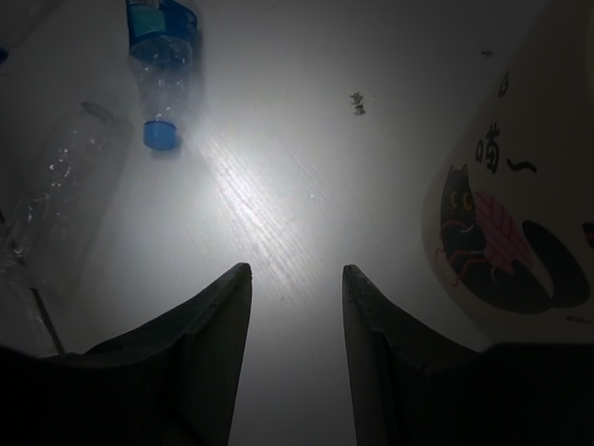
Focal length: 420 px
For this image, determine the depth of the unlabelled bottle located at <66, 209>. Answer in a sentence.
The range from the camera to the unlabelled bottle located at <66, 209> is 43.8 cm.
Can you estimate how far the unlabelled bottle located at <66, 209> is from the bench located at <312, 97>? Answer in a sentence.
The distance separating the bench located at <312, 97> and the unlabelled bottle located at <66, 209> is roughly 28.9 cm.
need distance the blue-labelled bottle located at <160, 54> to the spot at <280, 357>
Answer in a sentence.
The blue-labelled bottle located at <160, 54> and the spot at <280, 357> sit about 33.7 cm from each other.
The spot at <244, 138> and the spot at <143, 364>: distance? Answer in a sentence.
A straight line from the spot at <244, 138> to the spot at <143, 364> would be 40.7 cm long.
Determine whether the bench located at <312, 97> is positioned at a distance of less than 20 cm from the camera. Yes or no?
No
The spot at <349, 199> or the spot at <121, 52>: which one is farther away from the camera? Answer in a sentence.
Depth comparison of the spot at <349, 199> and the spot at <121, 52>: the farther is the spot at <121, 52>.
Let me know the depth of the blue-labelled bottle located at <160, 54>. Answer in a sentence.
The distance between the lens and the blue-labelled bottle located at <160, 54> is 44.3 cm.
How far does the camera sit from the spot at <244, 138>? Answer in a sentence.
Seen from the camera, the spot at <244, 138> lies at a depth of 45.4 cm.
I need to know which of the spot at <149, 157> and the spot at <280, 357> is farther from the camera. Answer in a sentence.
As for the spot at <149, 157> and the spot at <280, 357>, the farther away is the spot at <149, 157>.
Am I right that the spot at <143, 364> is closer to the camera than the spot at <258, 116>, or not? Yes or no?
Yes
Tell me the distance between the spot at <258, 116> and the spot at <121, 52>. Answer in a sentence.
A string stretched from the spot at <258, 116> to the spot at <121, 52> would measure 19.3 cm.
